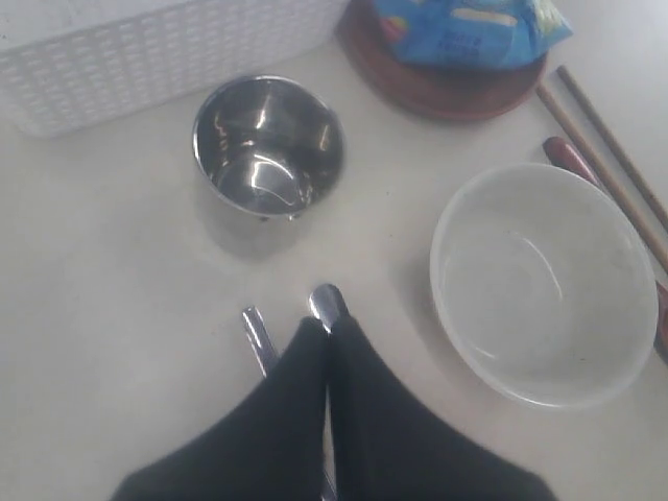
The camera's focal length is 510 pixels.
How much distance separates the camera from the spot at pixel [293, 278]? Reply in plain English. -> About 0.293 m from the camera.
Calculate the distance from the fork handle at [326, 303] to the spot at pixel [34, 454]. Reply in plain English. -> That's roughly 0.157 m.
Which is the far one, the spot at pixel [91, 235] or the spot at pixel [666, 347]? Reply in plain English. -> Looks like the spot at pixel [666, 347].
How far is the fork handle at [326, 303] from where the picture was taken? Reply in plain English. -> Maybe 0.291 m.
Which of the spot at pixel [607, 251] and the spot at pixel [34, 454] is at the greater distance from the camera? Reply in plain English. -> I'd go with the spot at pixel [607, 251].
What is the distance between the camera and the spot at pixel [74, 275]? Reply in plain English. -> That's 0.270 m.
